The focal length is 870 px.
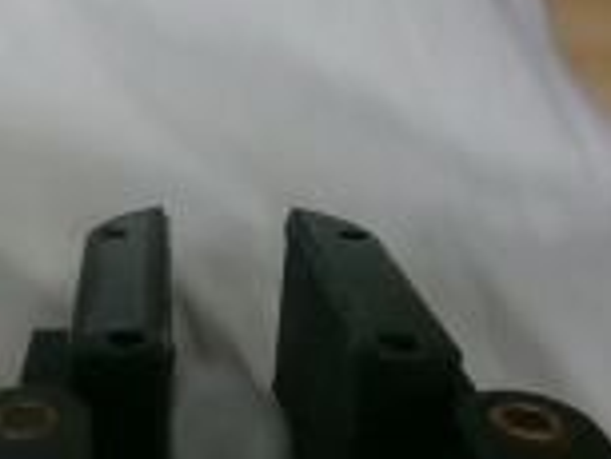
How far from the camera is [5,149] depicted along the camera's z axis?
156mm

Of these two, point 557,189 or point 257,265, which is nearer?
point 257,265

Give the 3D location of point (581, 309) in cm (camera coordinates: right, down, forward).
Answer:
(4.8, 1.4, 16.7)

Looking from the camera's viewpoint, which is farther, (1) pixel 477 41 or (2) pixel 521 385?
(1) pixel 477 41

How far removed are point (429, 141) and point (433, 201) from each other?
13 millimetres

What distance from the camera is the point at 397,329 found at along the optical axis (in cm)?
8.5

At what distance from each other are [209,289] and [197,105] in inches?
1.56

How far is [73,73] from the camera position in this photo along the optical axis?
166 mm

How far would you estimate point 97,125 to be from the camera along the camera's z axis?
16.3 centimetres

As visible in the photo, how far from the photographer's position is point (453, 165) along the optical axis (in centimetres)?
17.5

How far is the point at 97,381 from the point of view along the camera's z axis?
3.05 inches

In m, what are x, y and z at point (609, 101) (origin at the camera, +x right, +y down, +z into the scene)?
(0.060, -0.026, 0.192)

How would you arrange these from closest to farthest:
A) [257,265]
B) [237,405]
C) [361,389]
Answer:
1. [361,389]
2. [237,405]
3. [257,265]

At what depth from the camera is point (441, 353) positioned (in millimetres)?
82

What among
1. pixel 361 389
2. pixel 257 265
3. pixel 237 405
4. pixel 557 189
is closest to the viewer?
pixel 361 389

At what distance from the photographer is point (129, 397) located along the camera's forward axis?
0.079 meters

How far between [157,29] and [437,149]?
0.060m

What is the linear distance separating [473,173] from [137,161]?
0.064 m

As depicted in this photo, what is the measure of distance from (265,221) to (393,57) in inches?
1.88

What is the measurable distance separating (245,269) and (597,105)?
0.274ft

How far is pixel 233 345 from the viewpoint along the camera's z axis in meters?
0.144

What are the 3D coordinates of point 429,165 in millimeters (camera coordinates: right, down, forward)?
(23, -12, 174)
